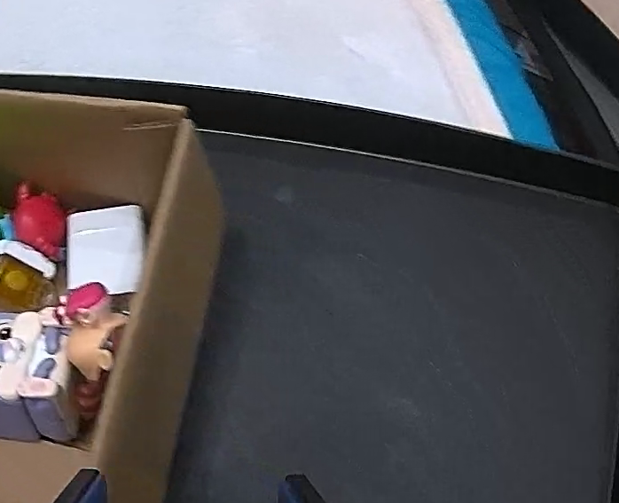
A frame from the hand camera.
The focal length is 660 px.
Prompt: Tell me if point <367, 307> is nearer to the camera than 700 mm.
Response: yep

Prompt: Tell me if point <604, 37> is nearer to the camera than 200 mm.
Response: nope

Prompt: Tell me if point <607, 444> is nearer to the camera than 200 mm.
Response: nope

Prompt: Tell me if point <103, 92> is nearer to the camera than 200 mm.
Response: nope

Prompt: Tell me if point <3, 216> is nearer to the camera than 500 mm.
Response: yep

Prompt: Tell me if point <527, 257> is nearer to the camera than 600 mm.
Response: yep

